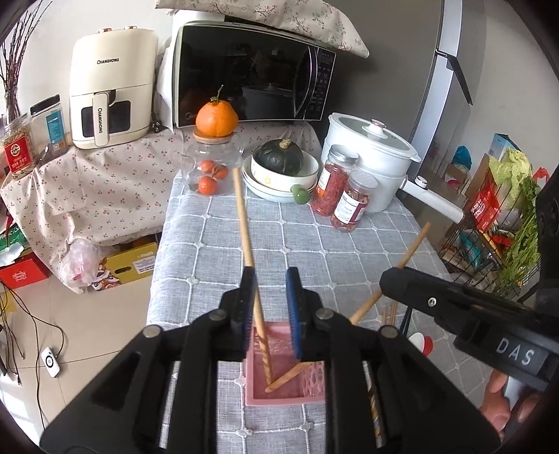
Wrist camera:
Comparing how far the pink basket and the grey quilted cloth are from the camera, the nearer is the pink basket.
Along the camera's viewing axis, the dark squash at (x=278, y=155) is 424 millimetres out.
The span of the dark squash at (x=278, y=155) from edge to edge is 101 millimetres.
